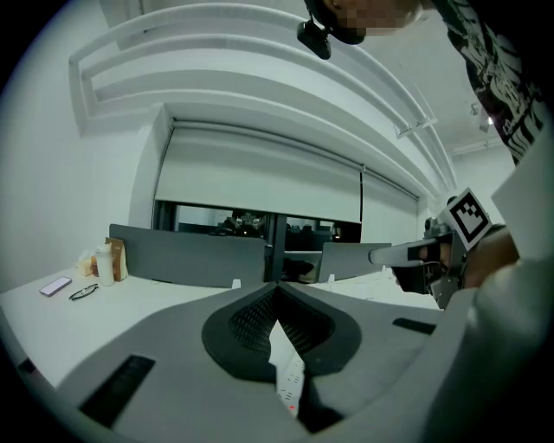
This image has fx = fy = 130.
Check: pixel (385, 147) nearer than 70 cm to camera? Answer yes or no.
No.
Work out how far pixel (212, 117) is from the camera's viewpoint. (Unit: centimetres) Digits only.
70.6
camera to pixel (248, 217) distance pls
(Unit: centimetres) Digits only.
104.9
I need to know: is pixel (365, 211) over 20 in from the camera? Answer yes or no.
Yes.
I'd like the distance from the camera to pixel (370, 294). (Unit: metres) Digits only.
0.557
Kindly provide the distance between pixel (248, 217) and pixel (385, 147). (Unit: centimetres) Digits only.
151.0
